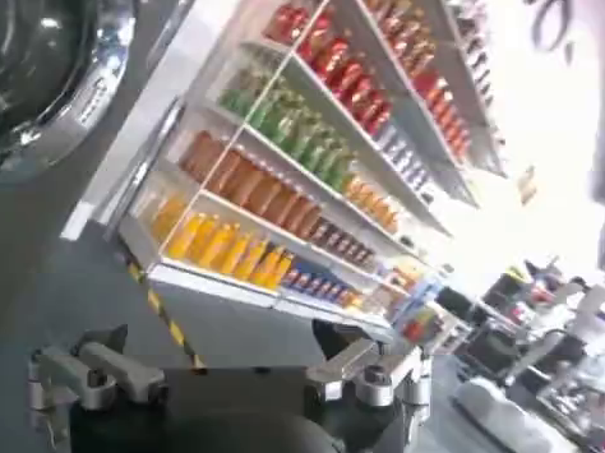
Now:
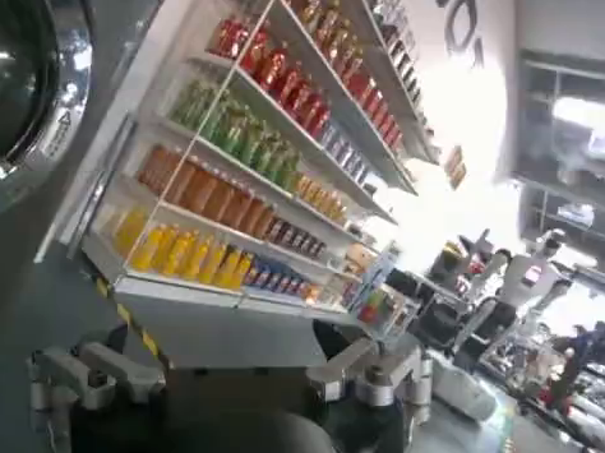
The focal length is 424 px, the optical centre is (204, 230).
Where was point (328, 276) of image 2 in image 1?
[373, 286]
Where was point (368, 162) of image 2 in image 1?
[428, 169]
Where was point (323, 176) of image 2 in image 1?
[377, 179]
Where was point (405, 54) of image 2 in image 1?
[482, 53]
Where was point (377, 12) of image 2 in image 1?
[454, 3]
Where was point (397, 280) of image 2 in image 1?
[448, 298]
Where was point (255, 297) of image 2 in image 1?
[293, 300]
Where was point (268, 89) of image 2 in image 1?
[326, 81]
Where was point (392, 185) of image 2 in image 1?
[453, 196]
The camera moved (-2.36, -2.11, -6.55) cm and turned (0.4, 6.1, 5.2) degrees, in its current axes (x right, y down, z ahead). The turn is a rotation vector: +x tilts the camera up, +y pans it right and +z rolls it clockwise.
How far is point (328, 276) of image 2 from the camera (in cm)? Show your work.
Match in image 1: (373, 286)
Lens distortion: small
Without the rotation = (373, 286) rotated by (-0.4, -6.1, -5.2) degrees = (327, 274)
Parallax in y = 274 - 276 = -2 px, too small to triangulate
Depth: about 339.6 cm
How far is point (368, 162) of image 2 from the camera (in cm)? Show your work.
Match in image 1: (428, 169)
Lens distortion: small
Without the rotation = (428, 169) rotated by (-0.4, -6.1, -5.2) degrees = (367, 158)
Parallax in y = 158 - 162 = -4 px, too small to triangulate
Depth: about 300.1 cm
